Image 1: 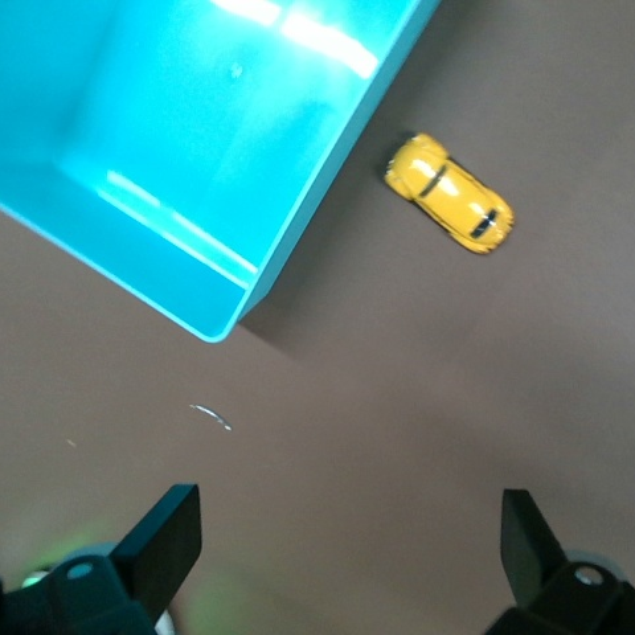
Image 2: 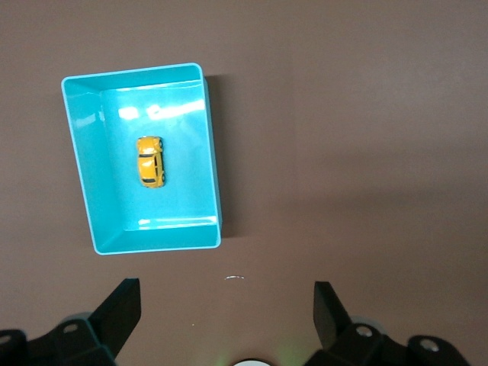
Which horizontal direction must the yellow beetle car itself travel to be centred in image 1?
left
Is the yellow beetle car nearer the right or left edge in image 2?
left
